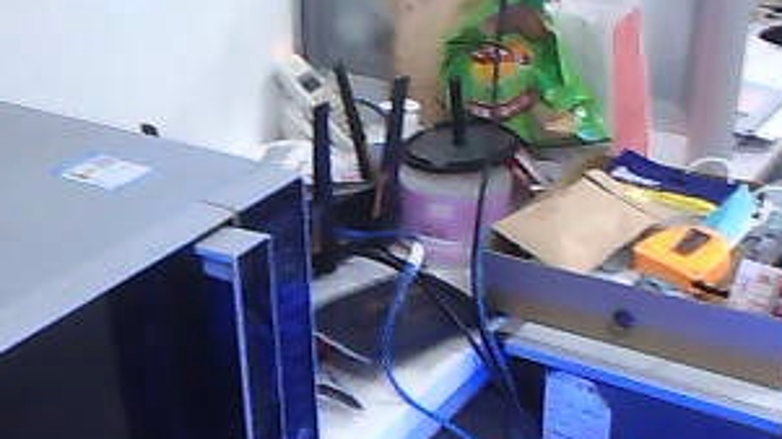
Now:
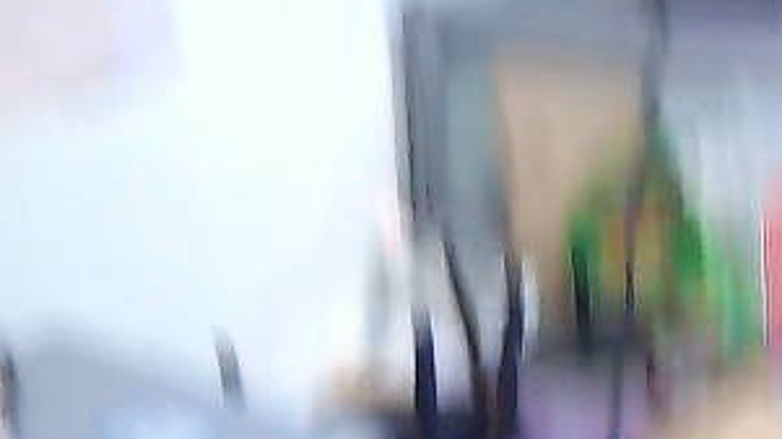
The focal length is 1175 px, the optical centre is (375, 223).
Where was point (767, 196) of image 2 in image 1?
[615, 7]
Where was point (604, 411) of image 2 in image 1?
[473, 191]
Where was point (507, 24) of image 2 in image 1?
out of view
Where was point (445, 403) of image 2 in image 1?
[337, 191]
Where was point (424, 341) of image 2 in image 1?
[319, 116]
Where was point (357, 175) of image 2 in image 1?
out of view
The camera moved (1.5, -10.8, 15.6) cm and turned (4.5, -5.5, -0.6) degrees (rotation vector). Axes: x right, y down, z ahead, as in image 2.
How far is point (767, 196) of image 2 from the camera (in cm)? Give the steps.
Match in image 1: (615, 7)
Lens distortion: small
Without the rotation = (615, 7) rotated by (-4.5, 5.5, 0.6) degrees = (734, 100)
Disparity in y = 100 - 196 = -96 px
Pixels from centre = 100 - 223 = -123 px
Depth = (focal length * move down - pixels from centre * move ahead) / disparity = (1175 * (-10.8) - (-123) * 15.6) / (-96) = (-12690 - (-1918.8)) / (-96) = -10771.2 / (-96) = 112.2 cm
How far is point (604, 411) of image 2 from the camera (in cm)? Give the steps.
Match in image 1: (473, 191)
Lens distortion: small
Without the rotation = (473, 191) rotated by (-4.5, 5.5, 0.6) degrees = (588, 285)
Disparity in y = 285 - 411 = -126 px
Pixels from centre = 285 - 223 = 62 px
Depth = (focal length * move down - pixels from centre * move ahead) / disparity = (1175 * (-10.8) - 62 * 15.6) / (-126) = (-12690 - 967.2) / (-126) = -13657.2 / (-126) = 108.4 cm
